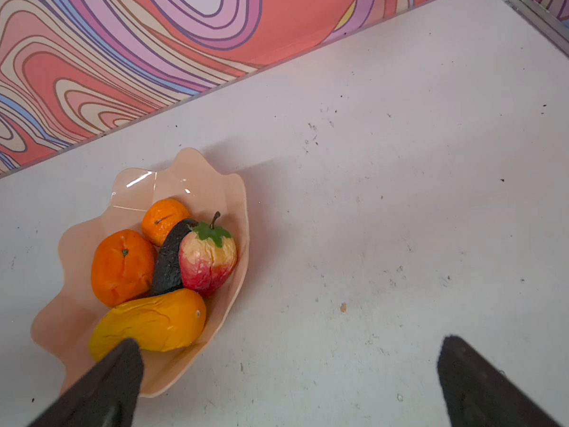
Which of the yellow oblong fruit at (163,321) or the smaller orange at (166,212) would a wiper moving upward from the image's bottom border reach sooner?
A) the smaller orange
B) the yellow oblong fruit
B
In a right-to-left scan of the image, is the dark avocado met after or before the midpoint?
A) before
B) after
B
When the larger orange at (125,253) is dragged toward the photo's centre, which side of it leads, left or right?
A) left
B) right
B
